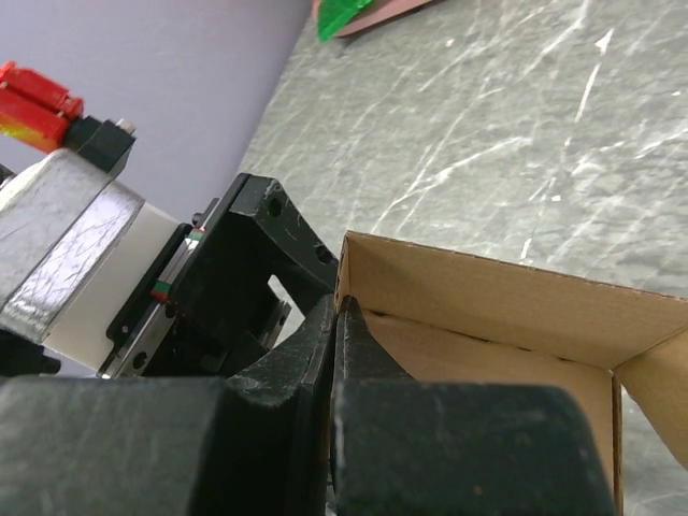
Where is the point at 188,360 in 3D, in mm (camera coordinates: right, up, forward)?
(-66, -42, 169)

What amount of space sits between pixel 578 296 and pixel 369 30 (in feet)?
1.955

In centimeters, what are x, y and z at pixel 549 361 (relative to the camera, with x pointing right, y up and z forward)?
(8.2, -4.4, 17.3)

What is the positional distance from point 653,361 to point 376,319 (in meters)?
0.103

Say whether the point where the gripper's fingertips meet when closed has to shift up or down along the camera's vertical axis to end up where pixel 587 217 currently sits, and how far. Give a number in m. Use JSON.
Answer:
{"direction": "up", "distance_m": 0.051}

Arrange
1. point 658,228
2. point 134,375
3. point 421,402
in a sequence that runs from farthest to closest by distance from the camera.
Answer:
1. point 658,228
2. point 134,375
3. point 421,402

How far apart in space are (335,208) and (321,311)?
421mm

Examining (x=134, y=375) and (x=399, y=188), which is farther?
(x=399, y=188)

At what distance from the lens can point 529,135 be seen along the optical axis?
0.409m

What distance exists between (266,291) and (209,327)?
0.052 meters

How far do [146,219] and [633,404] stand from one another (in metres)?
0.332

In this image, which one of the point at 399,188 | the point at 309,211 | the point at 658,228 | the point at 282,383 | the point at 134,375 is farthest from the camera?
the point at 309,211

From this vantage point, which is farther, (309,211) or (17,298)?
(309,211)

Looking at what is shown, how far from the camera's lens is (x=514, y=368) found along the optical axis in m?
0.171

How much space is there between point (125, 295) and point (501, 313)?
0.437ft

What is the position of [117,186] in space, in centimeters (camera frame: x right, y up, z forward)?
(-5.9, 1.8, 10.6)

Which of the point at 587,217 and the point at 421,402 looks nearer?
the point at 421,402

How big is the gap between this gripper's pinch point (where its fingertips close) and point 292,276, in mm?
48

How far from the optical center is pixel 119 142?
0.116 metres

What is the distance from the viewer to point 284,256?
0.579ft

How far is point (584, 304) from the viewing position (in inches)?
5.40

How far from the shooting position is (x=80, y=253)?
0.098m

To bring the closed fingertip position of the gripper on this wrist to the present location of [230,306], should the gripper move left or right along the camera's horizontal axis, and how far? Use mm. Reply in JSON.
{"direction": "left", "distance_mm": 45}

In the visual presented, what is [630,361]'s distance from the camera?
6.40 inches

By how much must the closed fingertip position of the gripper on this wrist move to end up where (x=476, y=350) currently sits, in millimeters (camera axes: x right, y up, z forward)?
(57, -21, 24)

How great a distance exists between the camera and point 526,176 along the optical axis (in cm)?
39.8

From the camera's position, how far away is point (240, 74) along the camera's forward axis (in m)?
0.715
